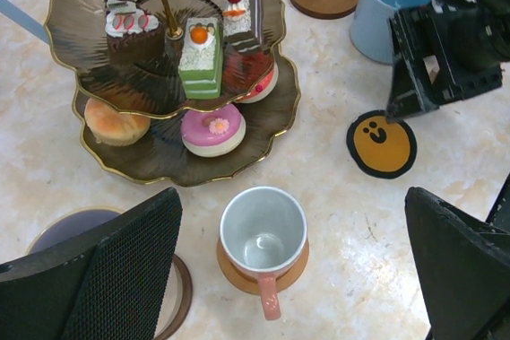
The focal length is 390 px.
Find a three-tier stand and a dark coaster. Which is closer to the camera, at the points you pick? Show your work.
Three-tier stand: pixel (140, 89), depth ~ 32.2 cm
Dark coaster: pixel (380, 140), depth ~ 45.3 cm
Compare the depths: 32.2 < 45.3
Answer: three-tier stand
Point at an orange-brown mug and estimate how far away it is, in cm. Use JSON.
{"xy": [263, 225], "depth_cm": 36.4}
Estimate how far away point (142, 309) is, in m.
0.11
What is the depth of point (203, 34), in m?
0.30
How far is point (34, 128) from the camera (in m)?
0.44
